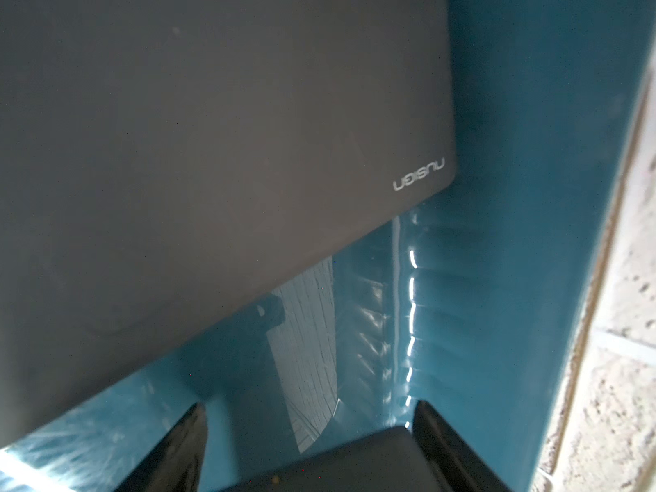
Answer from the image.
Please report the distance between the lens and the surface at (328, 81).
It's roughly 7.2 cm from the lens.
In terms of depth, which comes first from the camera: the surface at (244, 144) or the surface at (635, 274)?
Pretty sure it's the surface at (244, 144).
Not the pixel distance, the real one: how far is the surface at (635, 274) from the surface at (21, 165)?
The distance is about 28.1 cm.
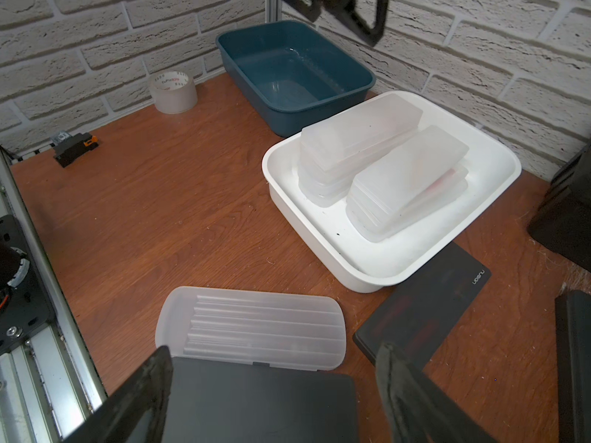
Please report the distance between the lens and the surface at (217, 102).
It's roughly 55.0 cm from the lens.
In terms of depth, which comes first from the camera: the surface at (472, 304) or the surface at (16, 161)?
Pretty sure it's the surface at (472, 304).
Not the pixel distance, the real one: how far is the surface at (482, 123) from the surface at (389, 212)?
The distance is about 37.0 cm.
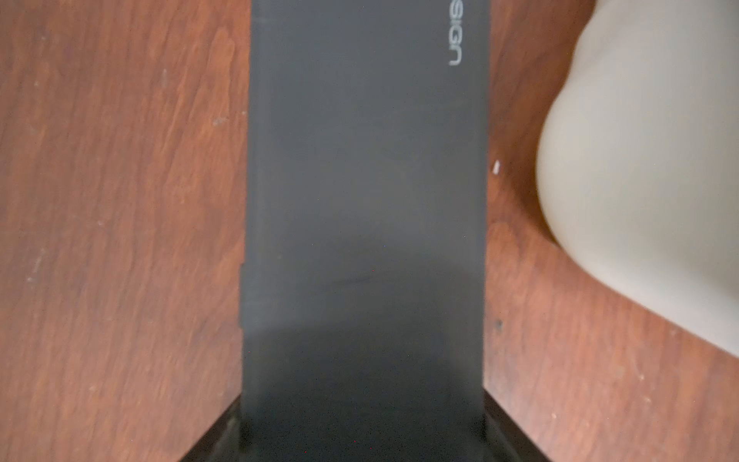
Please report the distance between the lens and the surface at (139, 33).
It's roughly 10.6 cm from the lens.
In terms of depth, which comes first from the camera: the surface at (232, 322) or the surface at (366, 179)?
Pretty sure it's the surface at (366, 179).
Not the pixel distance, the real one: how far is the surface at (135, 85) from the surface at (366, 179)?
The distance is about 10.6 cm.
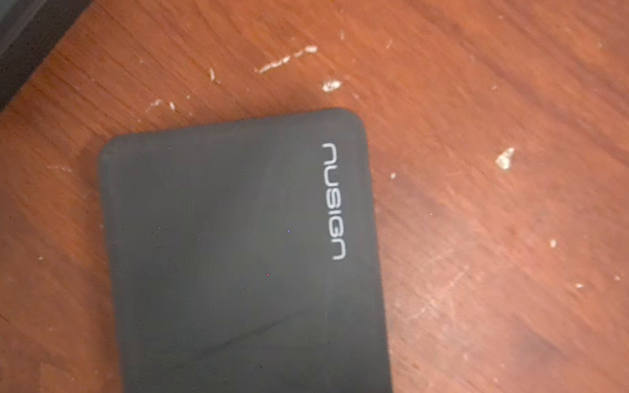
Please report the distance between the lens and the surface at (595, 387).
It's roughly 15.3 cm from the lens.
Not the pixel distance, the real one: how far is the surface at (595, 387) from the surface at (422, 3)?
The distance is about 12.2 cm.
